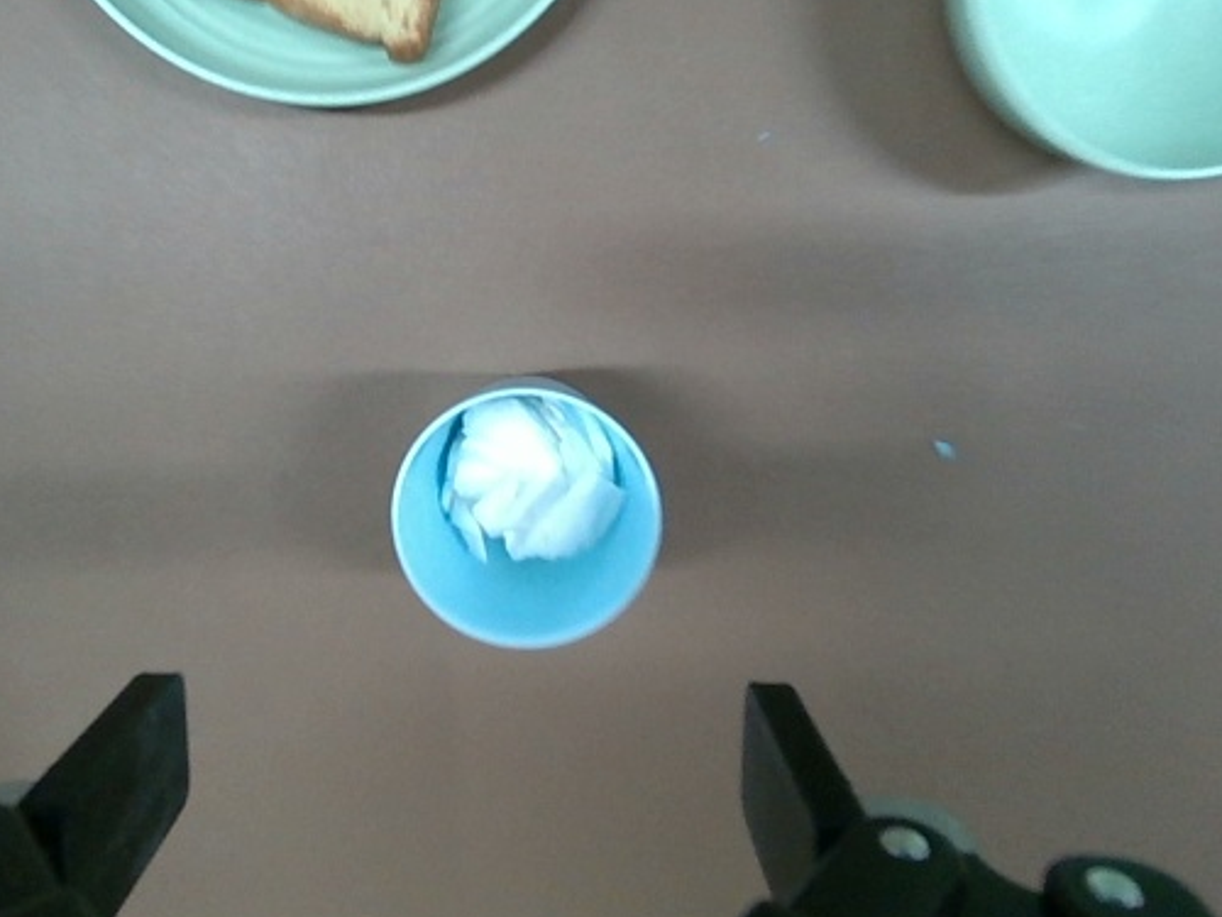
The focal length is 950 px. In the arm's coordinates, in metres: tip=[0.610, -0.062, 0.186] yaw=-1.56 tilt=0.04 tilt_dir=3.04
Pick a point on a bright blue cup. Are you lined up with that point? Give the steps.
Bright blue cup: at (504, 602)
Where the gripper would land: (497, 505)
Gap right in the image ≈ 0.003 m
Gap up in the image ≈ -0.026 m
Image right, in the arm's axes = (cos(yaw), sin(yaw)) = (cos(-1.56), sin(-1.56)) = (0.011, -1.000)
Image up, in the arm's axes = (-sin(yaw), cos(yaw)) = (1.000, 0.011)
Move = gap right * image right + gap up * image up = 0.003 * (0.011, -1.000) + (-0.026) * (1.000, 0.011) = (-0.026, -0.003) m
New position = tip + move = (0.610, -0.062) + (-0.026, -0.003) = (0.584, -0.065) m
Distance to move = sqrt((-0.026)^2 + (-0.003)^2) = 0.026 m
Lined up (within 0.02 m)? 0.026 >= 0.02, so no
